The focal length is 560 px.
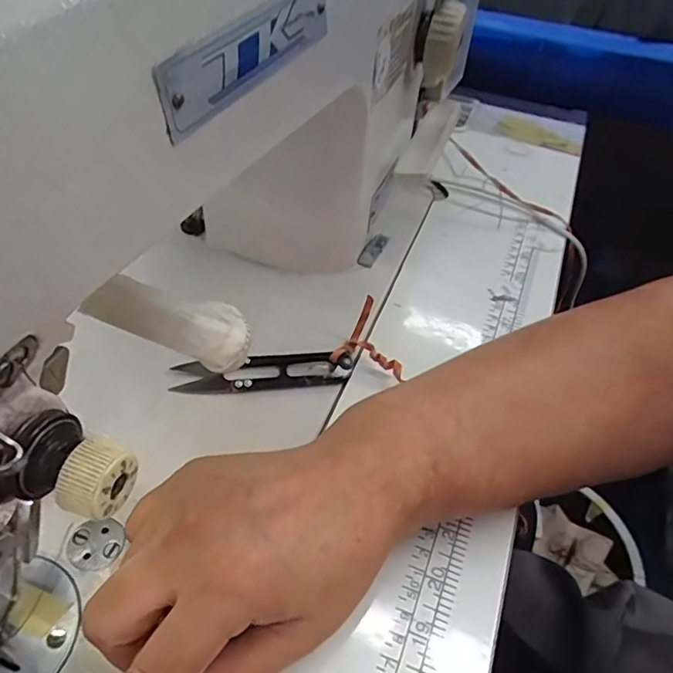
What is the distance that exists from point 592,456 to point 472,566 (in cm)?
7.7

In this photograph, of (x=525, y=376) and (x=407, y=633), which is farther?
(x=525, y=376)

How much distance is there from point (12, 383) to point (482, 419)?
0.19 meters

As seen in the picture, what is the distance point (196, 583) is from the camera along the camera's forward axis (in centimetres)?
19.4

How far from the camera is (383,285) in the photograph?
0.39 meters

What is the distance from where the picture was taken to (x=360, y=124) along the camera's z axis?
1.007 ft

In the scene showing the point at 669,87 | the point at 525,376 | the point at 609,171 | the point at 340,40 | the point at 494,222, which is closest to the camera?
the point at 525,376

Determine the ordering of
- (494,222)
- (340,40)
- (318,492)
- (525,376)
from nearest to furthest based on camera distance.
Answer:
(318,492) → (525,376) → (340,40) → (494,222)

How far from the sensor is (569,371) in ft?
0.90

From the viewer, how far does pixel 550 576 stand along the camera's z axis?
45.6 centimetres

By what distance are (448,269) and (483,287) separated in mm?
30

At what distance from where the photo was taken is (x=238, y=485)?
225 millimetres

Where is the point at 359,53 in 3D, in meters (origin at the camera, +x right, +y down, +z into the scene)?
(0.012, -0.150, 0.297)

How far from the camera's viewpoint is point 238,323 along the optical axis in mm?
189

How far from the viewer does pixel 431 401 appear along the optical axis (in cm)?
25.7

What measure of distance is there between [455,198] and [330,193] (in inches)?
5.77

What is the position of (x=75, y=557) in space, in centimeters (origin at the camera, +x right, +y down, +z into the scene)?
(-11.8, 10.0, 25.3)

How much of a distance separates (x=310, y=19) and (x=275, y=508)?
0.18 meters

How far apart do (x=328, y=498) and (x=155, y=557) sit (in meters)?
0.07

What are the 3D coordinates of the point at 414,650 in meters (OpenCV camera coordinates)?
(0.032, 0.131, 0.233)

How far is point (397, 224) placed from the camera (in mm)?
431

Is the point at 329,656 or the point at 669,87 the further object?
the point at 669,87

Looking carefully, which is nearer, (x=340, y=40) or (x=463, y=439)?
(x=463, y=439)
